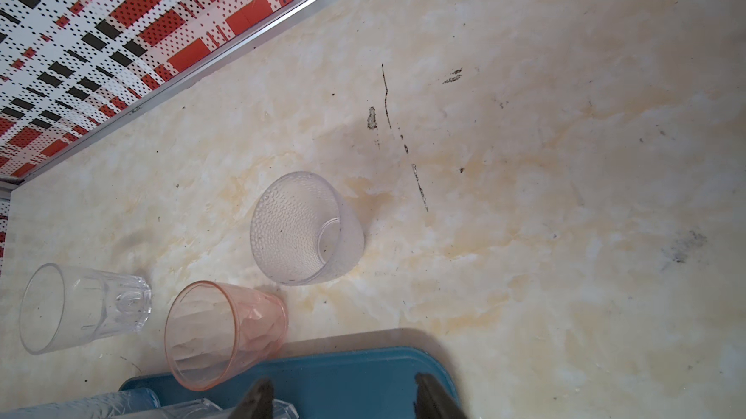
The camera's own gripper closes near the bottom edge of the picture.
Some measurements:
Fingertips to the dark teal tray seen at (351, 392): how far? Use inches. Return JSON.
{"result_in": 6.2}
